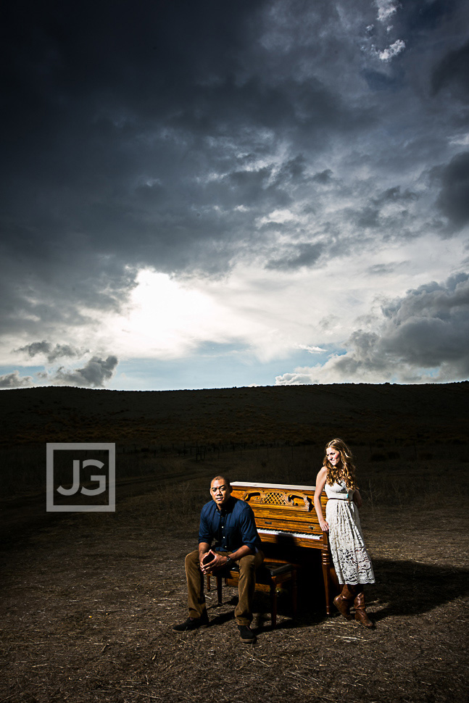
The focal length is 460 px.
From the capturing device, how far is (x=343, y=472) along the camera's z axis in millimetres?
4902

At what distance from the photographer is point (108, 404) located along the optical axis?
259 ft

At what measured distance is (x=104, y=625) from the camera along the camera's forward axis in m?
4.98

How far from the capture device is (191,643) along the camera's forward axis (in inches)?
175

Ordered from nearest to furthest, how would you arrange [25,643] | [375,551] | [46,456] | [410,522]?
1. [25,643]
2. [375,551]
3. [410,522]
4. [46,456]

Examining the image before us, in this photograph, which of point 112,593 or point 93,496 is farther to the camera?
point 93,496

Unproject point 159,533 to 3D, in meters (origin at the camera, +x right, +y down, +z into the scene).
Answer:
(-1.62, 3.95, 9.91)

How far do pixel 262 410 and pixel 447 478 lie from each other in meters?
55.1

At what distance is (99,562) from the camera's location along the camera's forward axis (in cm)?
769

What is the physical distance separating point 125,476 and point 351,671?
19006 mm

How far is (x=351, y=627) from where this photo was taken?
186 inches

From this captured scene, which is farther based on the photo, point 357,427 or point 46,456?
point 357,427

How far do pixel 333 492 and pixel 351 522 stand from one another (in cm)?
34

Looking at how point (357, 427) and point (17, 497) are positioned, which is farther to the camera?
point (357, 427)

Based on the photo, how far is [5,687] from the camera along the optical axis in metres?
3.75

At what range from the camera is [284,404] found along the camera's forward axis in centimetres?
7706

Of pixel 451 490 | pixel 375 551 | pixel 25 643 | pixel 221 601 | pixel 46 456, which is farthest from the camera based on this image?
pixel 46 456

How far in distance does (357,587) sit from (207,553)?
1.63 metres

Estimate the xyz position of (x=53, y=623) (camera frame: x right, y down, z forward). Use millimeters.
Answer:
(-2017, 3029, 5074)

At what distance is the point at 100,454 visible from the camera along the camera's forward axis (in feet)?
96.9

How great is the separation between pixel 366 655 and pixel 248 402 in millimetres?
75072

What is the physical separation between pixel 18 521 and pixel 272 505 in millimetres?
8987

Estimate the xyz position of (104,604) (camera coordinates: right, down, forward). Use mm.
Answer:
(-1612, 3138, 5664)
